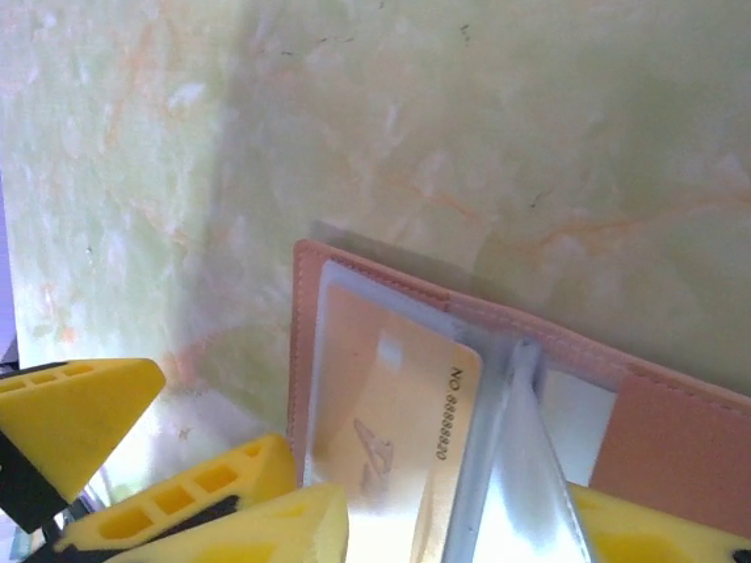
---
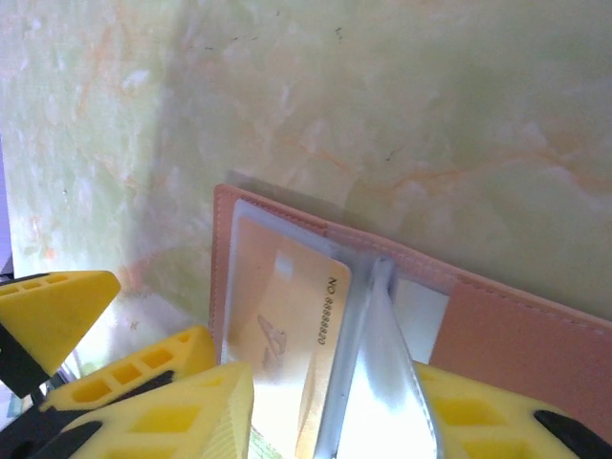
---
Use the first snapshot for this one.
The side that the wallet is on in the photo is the right.
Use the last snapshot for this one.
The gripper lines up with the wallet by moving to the right.
